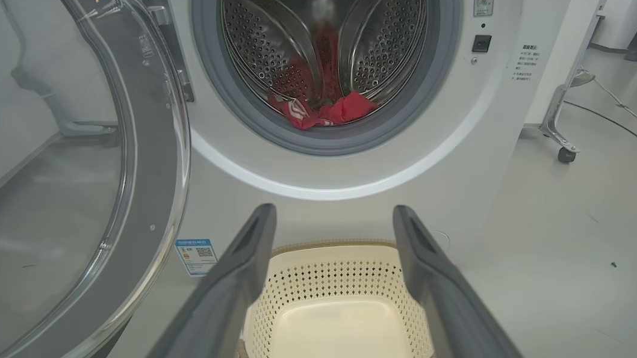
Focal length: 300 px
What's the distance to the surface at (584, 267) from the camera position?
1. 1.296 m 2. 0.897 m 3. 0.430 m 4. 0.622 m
4
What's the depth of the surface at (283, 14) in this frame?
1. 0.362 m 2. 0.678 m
2
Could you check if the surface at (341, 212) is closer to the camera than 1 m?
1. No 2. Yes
2
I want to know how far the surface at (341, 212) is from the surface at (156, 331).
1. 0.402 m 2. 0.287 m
1
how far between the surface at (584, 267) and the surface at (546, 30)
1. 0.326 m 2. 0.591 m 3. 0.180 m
2
